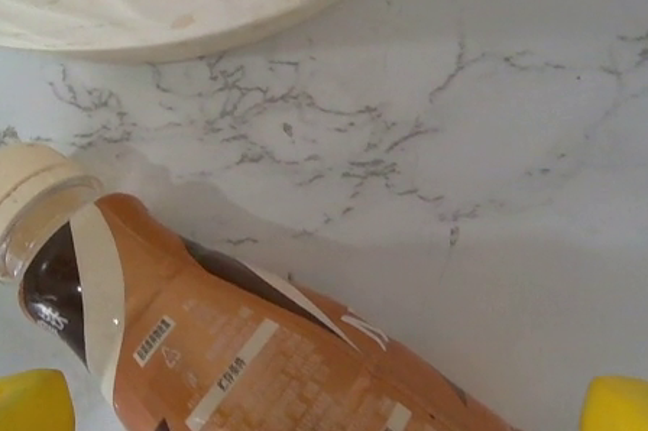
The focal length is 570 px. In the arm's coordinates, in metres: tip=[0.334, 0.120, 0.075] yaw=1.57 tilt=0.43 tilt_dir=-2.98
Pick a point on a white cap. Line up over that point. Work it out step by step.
White cap: at (20, 171)
Going straight down, the gripper lands at: (333, 371)
Offset right in the picture ≈ -0.077 m
Offset up in the picture ≈ 0.039 m
Picture right, in the arm's axes = (cos(yaw), sin(yaw)) = (cos(1.57), sin(1.57)) = (0.001, 1.000)
Picture up, in the arm's axes = (-sin(yaw), cos(yaw)) = (-1.000, 0.001)
Move = offset right × picture right + offset up × picture up = -0.077 × (0.001, 1.000) + 0.039 × (-1.000, 0.001) = (-0.039, -0.077) m
New position = tip + move = (0.334, 0.120) + (-0.039, -0.077) = (0.295, 0.043) m
Distance to move = √((-0.039)² + (-0.077)²) = 0.086 m
Already lined up (within 0.02 m)? 0.086 ≥ 0.02, so no
